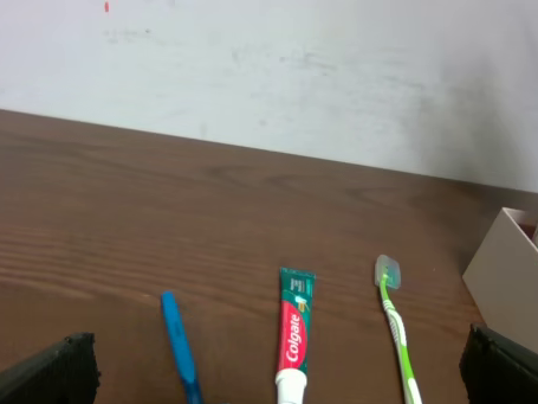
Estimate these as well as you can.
[request] If you sort the blue plastic razor seen at (187, 366) and the red-and-teal toothpaste tube seen at (297, 280) by x ascending, which is at index 0, the red-and-teal toothpaste tube seen at (297, 280) or the blue plastic razor seen at (187, 366)?
[reply] the blue plastic razor
[request] Should the gripper head left in the camera's view if it wants to get sideways closer to the blue plastic razor seen at (187, 366)?
[reply] yes
